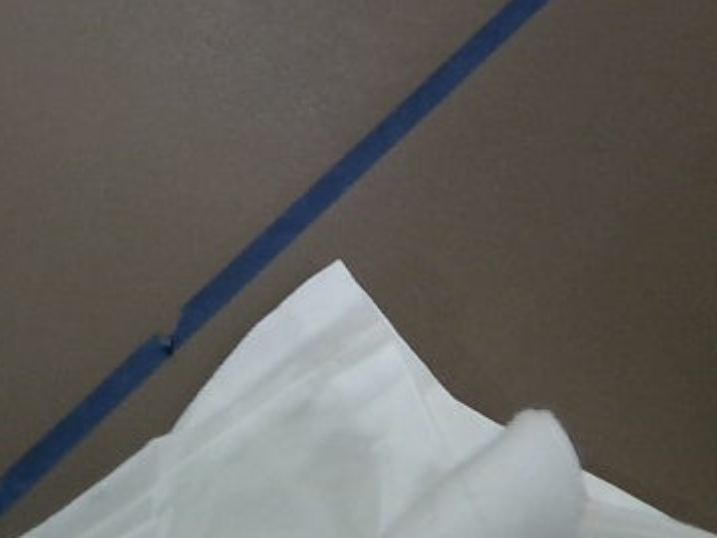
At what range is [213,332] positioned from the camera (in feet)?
1.009

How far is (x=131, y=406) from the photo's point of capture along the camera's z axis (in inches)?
11.94

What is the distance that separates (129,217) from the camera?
325 millimetres

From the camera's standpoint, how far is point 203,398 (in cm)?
29.6

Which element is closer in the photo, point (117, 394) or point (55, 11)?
point (117, 394)

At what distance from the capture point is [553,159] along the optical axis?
313 mm

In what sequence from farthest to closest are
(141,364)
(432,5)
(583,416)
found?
1. (432,5)
2. (141,364)
3. (583,416)

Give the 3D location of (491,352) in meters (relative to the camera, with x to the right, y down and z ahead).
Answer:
(0.041, 0.026, 0.297)

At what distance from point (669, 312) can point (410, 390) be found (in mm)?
83

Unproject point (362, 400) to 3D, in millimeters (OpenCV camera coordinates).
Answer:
(1, 40, 291)

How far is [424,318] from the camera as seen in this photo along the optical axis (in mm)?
303

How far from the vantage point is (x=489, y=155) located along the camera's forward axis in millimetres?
316

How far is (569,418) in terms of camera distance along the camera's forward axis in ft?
0.944

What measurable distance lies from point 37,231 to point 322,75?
0.117 meters

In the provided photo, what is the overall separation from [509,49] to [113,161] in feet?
0.487

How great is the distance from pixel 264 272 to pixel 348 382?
4.8cm

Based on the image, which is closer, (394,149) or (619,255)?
(619,255)

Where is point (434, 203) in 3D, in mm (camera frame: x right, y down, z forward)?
(26, -22, 314)

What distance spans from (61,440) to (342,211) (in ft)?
0.390

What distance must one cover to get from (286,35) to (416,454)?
160mm

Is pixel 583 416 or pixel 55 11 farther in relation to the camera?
pixel 55 11

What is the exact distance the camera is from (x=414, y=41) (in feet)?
1.094

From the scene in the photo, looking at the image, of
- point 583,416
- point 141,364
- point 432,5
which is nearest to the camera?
point 583,416
